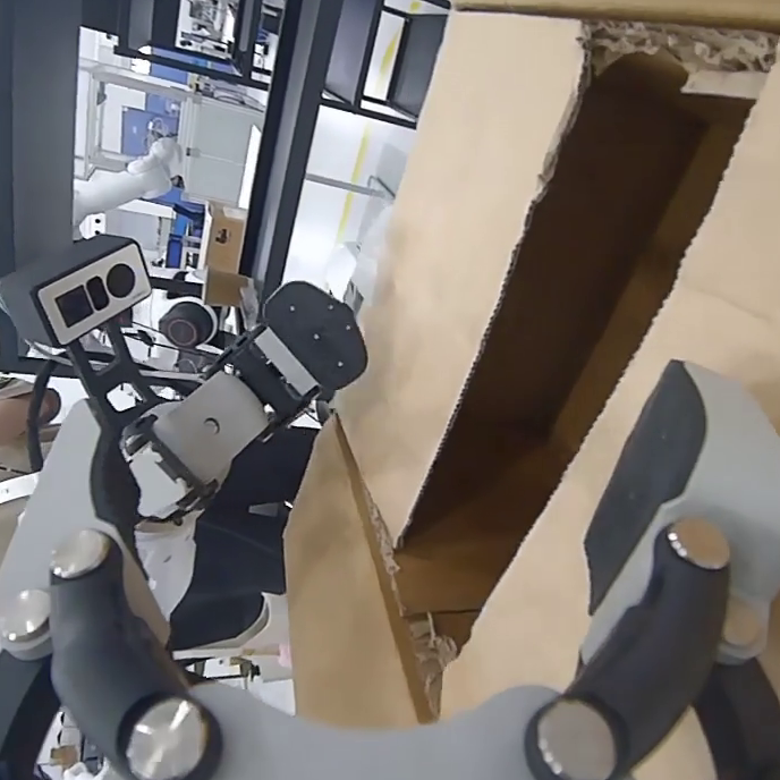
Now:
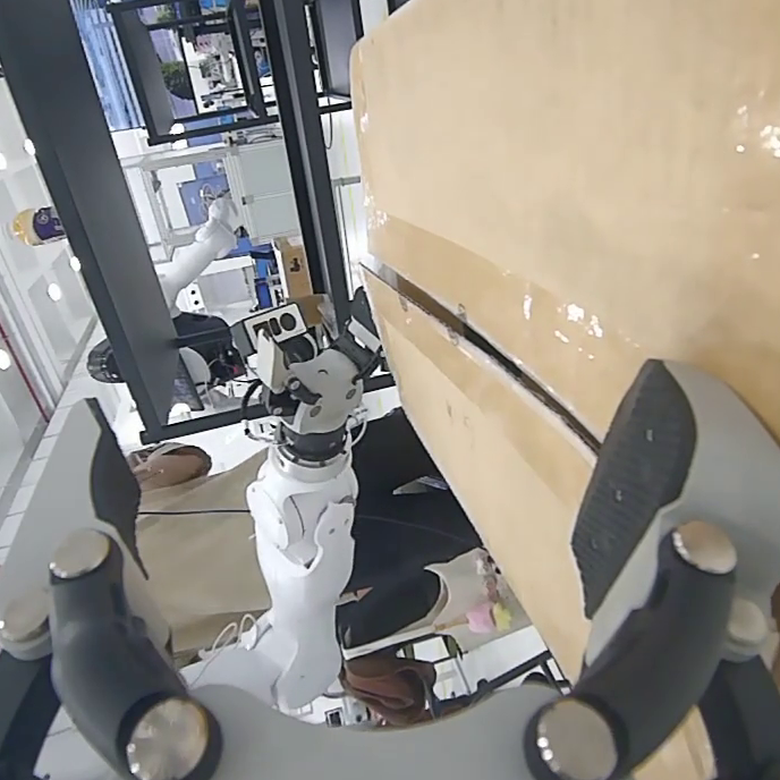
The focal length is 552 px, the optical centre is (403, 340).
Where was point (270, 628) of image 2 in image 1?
hidden
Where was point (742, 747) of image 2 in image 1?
on the gripper
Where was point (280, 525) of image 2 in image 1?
hidden
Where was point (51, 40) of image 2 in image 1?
out of view
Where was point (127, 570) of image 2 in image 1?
on the gripper
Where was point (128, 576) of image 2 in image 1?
on the gripper
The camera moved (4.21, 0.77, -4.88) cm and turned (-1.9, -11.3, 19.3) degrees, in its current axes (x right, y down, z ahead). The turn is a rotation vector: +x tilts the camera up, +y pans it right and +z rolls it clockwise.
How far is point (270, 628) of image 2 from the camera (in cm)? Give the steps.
Same point in image 1: hidden, so can't triangulate
Depth ~ 61.7 cm
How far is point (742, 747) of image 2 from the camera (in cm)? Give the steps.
Same point in image 1: it moves with the camera, so can't triangulate
Depth ~ 6.8 cm
